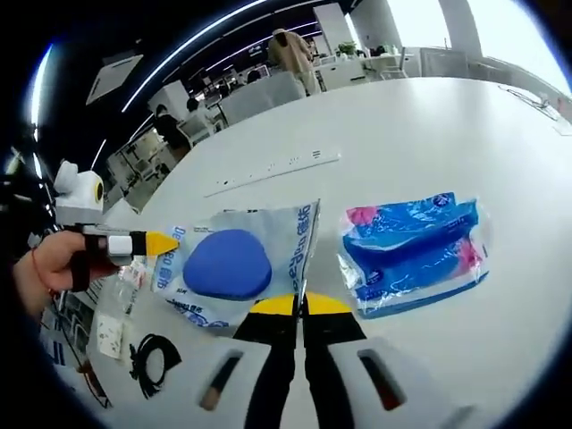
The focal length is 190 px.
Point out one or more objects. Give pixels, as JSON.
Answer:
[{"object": "coiled black cable", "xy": [147, 357]}]

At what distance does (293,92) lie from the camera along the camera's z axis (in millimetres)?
858

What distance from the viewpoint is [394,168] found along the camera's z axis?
0.234 m

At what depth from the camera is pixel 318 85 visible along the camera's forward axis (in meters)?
2.141

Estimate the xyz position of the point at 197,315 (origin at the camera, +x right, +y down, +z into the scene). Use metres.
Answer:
(-0.097, 0.106, 0.144)

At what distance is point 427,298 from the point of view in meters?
0.111

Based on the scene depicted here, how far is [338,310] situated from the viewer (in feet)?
0.280

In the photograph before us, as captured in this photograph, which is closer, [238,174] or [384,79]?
[238,174]

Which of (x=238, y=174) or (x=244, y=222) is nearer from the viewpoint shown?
(x=244, y=222)

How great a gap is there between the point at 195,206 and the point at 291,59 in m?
2.366

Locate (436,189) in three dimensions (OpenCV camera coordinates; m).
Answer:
(0.171, -0.024, 0.183)

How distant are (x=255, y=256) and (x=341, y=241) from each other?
7.7cm

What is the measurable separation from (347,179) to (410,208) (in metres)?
0.103

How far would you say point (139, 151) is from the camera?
3.479m

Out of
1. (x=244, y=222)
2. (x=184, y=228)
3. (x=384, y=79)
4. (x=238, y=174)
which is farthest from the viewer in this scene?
(x=384, y=79)

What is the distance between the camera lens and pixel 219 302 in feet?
0.498

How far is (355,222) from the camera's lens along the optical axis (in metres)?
0.179

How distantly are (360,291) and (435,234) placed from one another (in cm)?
7.8
